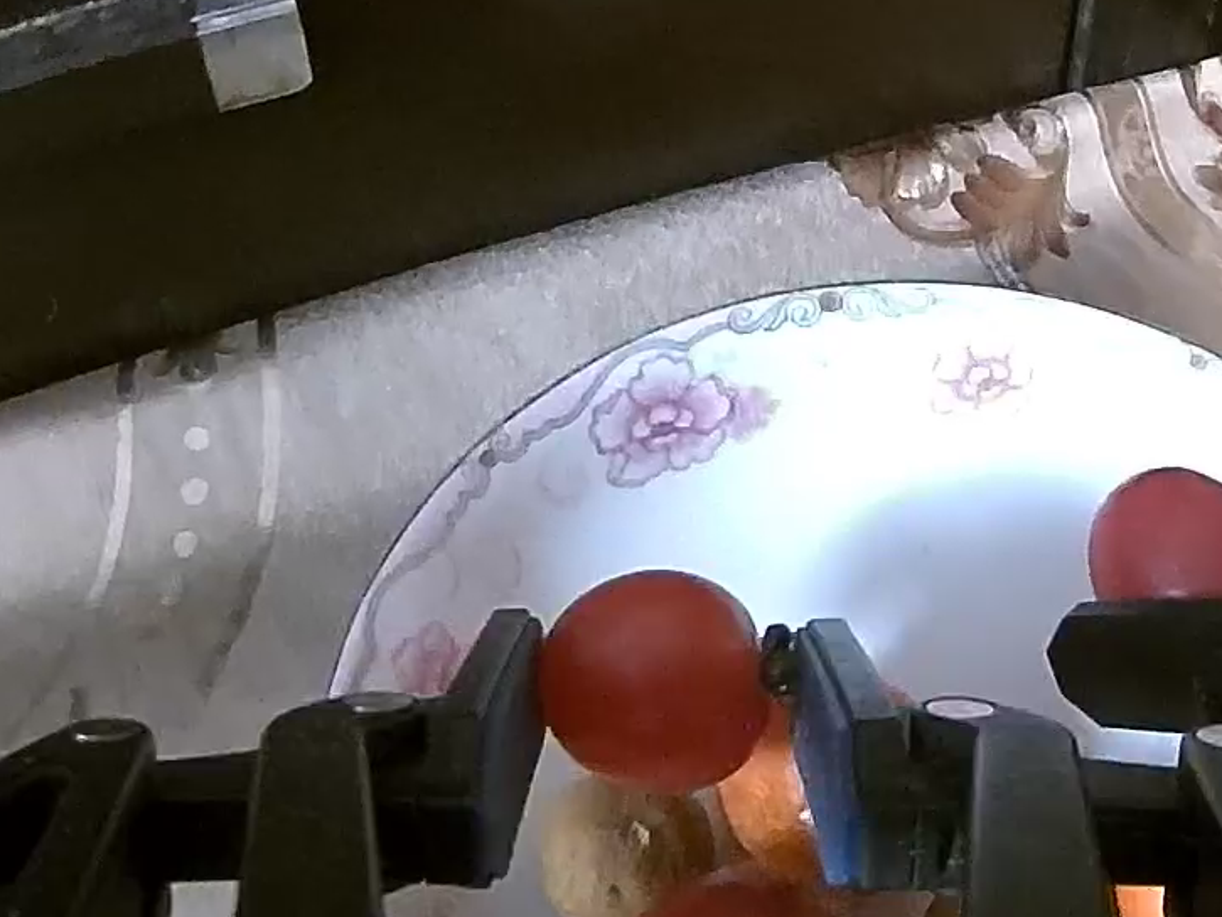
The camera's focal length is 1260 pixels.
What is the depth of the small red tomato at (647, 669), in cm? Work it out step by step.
Physical span: about 2.5 cm
Edge pixels: (624, 575), (678, 792)
Span in pixels = sqrt((678 - 624)^2 + (792 - 575)^2) = 224 px
Distance = focal length * physical span / span in pixels = 1260 * 2.5 / 224 = 14.1 cm
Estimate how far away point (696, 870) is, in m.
0.151
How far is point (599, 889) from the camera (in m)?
0.152
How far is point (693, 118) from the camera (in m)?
0.251
